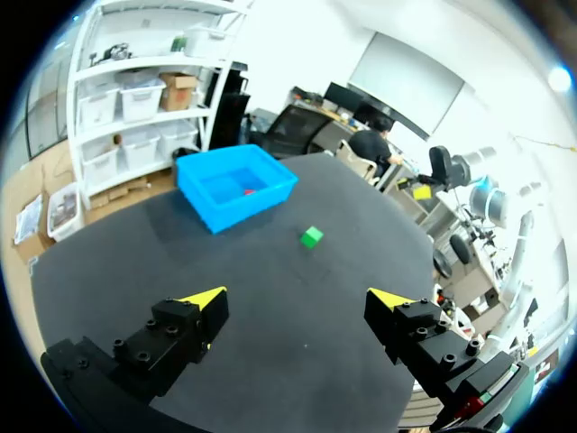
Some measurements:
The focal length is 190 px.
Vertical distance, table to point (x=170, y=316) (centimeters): 19.3
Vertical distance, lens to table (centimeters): 27.8
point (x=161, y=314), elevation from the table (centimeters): 19.1
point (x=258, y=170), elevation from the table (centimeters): 1.9
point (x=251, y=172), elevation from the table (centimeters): 0.0
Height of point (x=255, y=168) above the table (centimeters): 2.0
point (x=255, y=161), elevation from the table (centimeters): 3.8
